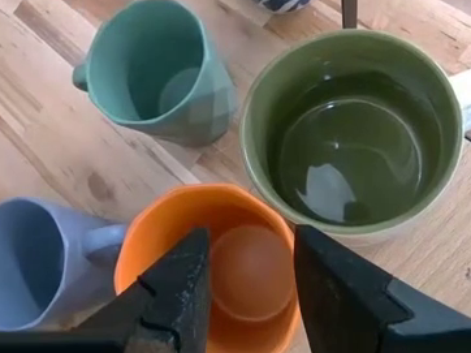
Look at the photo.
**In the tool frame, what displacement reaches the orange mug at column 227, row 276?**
Left 0.3 centimeters, down 10.5 centimeters, forward 13.8 centimeters.

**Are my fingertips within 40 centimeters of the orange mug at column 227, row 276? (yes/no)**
Yes.

